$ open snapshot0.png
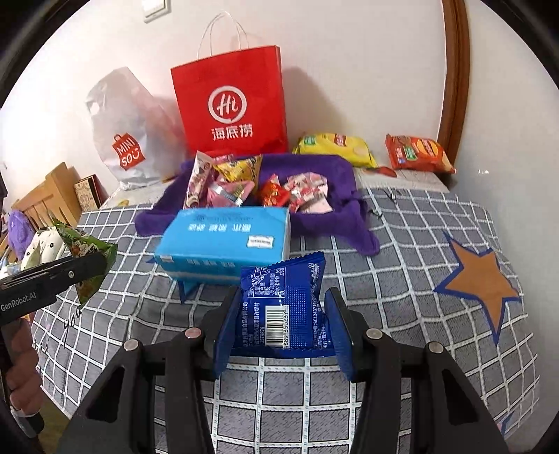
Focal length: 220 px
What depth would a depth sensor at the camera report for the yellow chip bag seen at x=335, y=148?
Estimated at 44.2 cm.
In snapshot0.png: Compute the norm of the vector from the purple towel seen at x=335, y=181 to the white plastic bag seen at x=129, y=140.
Around 47.5 cm, point to point.
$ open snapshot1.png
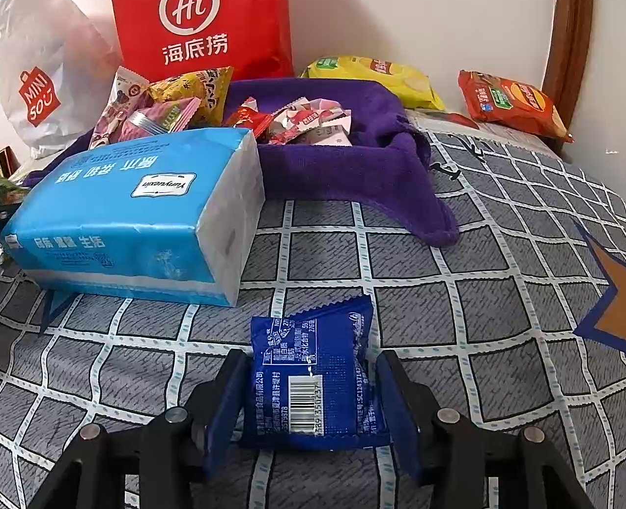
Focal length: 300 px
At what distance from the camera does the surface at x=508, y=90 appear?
34.5 cm or so.
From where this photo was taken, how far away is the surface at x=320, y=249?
Estimated at 16.4 cm.
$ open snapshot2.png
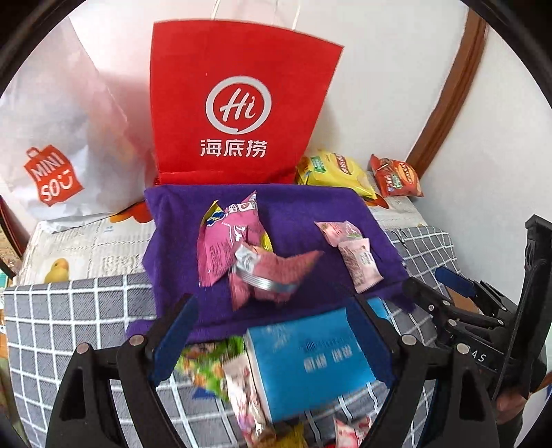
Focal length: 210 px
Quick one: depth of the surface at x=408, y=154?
That's 54.5 cm.
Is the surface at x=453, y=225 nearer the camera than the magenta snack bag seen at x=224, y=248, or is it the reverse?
The magenta snack bag seen at x=224, y=248, I think.
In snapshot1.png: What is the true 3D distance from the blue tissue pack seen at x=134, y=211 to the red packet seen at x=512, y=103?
I get 47.5 cm.
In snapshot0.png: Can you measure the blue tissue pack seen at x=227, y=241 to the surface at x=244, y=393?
15.6 cm or so.
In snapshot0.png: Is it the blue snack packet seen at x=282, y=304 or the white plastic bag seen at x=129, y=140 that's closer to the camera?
Should be the blue snack packet.
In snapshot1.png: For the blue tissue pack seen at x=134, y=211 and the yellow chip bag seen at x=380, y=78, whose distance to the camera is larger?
Farther: the yellow chip bag
